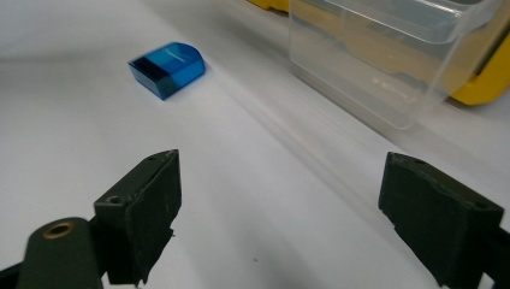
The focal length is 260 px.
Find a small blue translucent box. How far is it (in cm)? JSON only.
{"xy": [171, 66], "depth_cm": 24.6}
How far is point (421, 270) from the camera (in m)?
0.138
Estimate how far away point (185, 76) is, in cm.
24.9
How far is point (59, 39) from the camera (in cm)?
33.9
